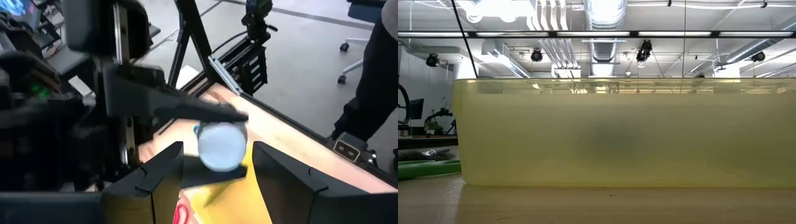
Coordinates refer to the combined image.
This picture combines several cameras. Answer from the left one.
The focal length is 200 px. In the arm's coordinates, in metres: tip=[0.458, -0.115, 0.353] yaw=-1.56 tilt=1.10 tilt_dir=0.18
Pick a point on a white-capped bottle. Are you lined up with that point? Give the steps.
White-capped bottle: pixel (221, 145)
Spot straight below the gripper: (219, 151)
Error right in the picture ≈ 0.002 m
Error up in the picture ≈ 0.002 m
Picture right, in the arm's axes = (cos(yaw), sin(yaw)) = (cos(-1.56), sin(-1.56)) = (0.011, -1.000)
Picture up, in the arm's axes = (-sin(yaw), cos(yaw)) = (1.000, 0.011)
Move = error right · picture right + error up · picture up = 0.002 · (0.011, -1.000) + 0.002 · (1.000, 0.011) = (0.002, -0.002) m
Goal = tip + move = (0.458, -0.115) + (0.002, -0.002) = (0.460, -0.117) m
Length of the move = √(0.002² + (-0.002)²) = 0.003 m
Lined up (within 0.02 m)? 0.003 < 0.02, so yes
